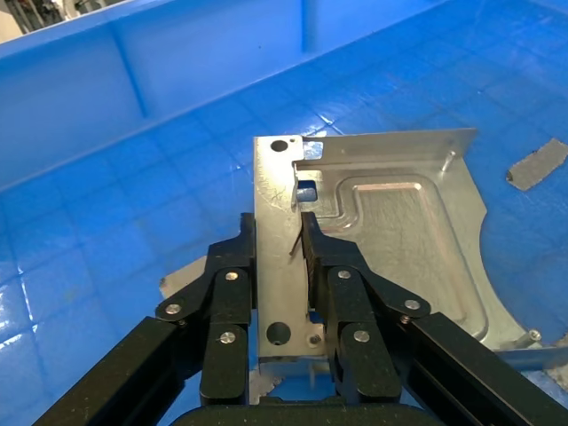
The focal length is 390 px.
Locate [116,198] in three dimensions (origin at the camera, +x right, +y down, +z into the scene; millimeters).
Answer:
(-93, -8, 206)

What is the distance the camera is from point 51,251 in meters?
0.19

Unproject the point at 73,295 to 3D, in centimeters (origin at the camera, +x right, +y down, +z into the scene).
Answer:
(-9.8, 3.8, 17.0)

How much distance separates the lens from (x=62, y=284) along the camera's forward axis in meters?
0.17

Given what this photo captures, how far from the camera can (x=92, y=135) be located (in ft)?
0.74

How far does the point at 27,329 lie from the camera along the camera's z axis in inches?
6.29

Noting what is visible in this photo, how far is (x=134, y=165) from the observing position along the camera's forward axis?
0.22 metres

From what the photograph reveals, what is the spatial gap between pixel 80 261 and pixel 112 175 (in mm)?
58

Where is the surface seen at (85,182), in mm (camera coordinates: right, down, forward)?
(-115, -18, 215)

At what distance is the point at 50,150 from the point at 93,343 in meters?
0.12

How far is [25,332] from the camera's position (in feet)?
0.52

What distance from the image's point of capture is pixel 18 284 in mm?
174

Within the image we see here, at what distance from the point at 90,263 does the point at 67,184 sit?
62mm

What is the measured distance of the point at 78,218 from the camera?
198 mm

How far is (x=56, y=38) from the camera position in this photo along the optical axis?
0.597 ft

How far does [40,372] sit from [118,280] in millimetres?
48
